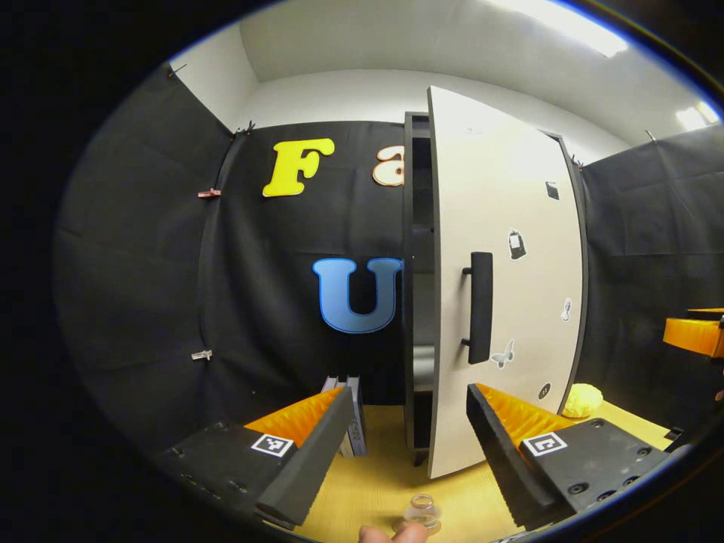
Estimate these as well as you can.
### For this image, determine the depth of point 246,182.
886 mm or so.

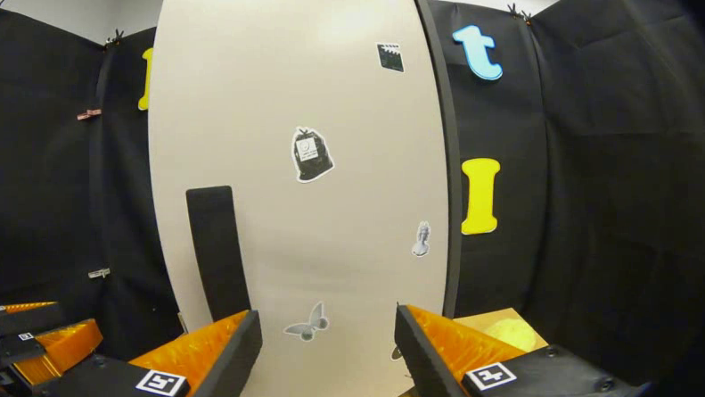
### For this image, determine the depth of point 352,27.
237 mm or so.

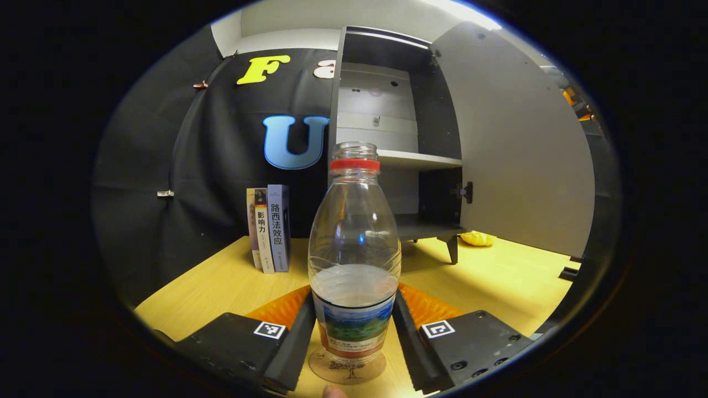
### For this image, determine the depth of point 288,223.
562 mm or so.

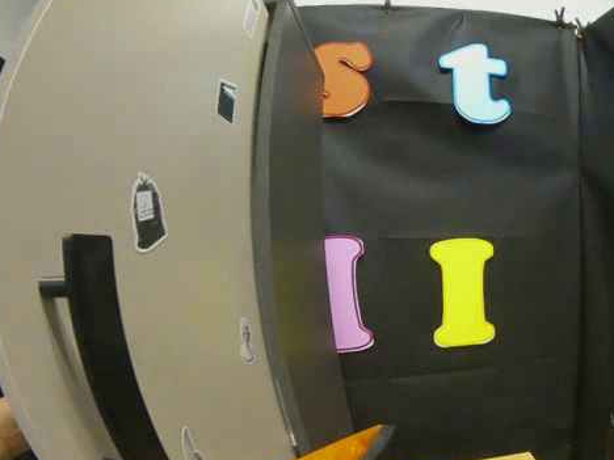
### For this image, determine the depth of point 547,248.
856 mm or so.

